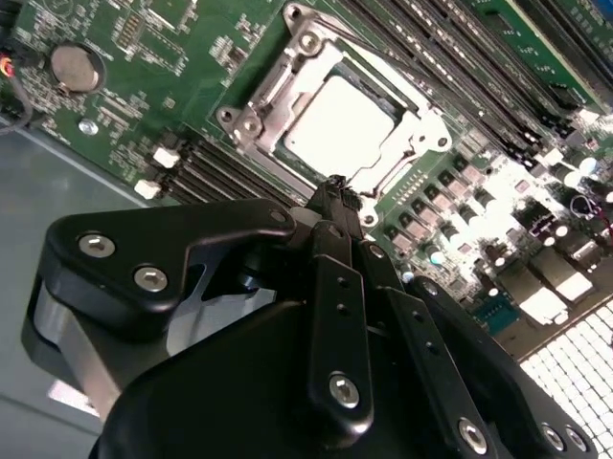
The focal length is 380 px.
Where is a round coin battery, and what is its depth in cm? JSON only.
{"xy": [74, 64], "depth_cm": 16.8}
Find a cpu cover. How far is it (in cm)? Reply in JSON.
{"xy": [415, 134], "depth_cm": 18.4}
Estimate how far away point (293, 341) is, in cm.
7.8
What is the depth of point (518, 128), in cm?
18.4
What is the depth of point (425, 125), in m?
0.185
